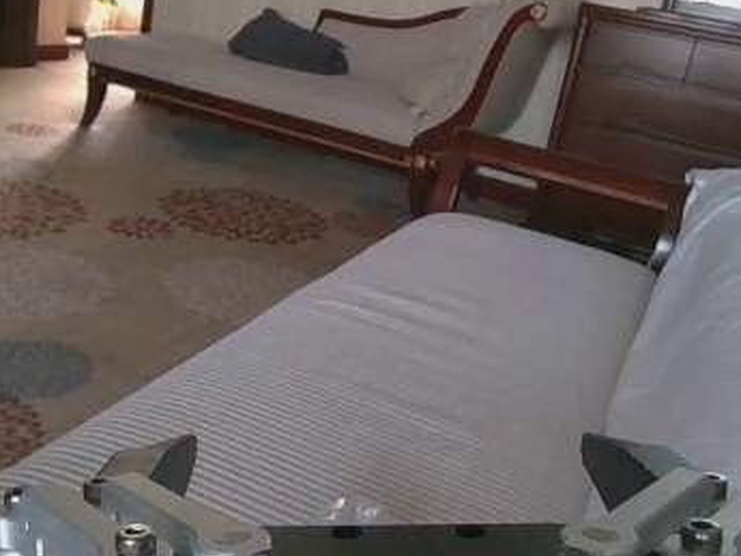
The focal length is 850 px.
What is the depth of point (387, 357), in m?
0.944
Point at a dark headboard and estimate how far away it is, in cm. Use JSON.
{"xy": [669, 95], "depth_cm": 278.4}
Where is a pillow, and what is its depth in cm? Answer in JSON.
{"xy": [271, 41], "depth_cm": 339.3}
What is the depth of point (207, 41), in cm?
369.2
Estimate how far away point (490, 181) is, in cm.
347.0
